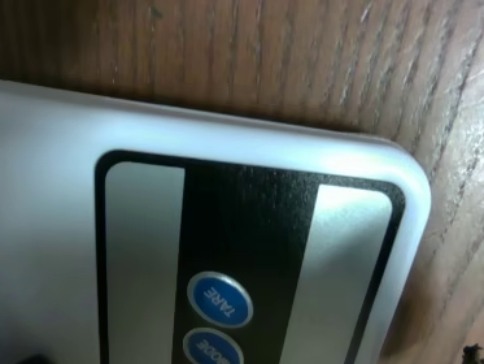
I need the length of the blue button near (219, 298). About 0.6 inches
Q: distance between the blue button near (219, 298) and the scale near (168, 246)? About 0.6 inches
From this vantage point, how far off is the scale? About 3.1 inches
